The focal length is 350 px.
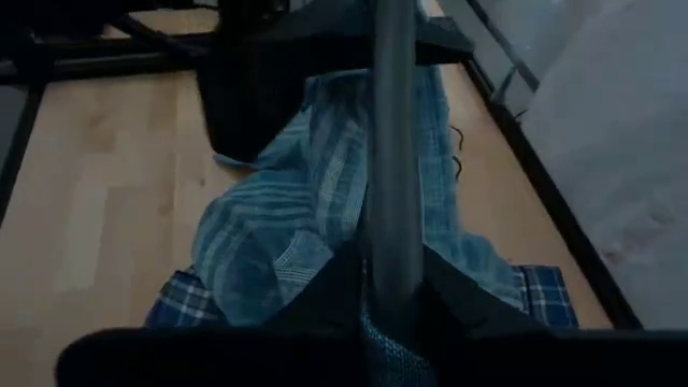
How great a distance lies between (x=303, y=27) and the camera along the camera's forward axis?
0.396ft

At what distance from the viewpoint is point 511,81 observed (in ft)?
2.010

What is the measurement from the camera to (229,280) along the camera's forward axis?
0.289 metres

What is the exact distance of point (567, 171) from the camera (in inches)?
21.10

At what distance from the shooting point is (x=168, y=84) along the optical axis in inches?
22.84

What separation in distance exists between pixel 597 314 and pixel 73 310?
0.624 m

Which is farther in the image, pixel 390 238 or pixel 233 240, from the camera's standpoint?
pixel 233 240

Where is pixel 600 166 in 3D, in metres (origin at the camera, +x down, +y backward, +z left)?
(-0.039, -0.493, -0.363)

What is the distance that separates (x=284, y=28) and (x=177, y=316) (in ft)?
0.948

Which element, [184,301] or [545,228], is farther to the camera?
[545,228]

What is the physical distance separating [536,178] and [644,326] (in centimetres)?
23.2

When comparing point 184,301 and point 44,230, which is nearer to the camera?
point 184,301

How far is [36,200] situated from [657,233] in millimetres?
810

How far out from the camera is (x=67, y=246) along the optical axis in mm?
421

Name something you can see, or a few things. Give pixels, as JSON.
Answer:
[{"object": "dark hanger bar", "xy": [392, 161]}]

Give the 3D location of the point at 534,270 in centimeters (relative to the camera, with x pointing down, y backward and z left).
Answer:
(10.1, -45.0, -24.4)

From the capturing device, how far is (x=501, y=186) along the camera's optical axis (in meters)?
0.529

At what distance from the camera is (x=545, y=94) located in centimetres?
54.8
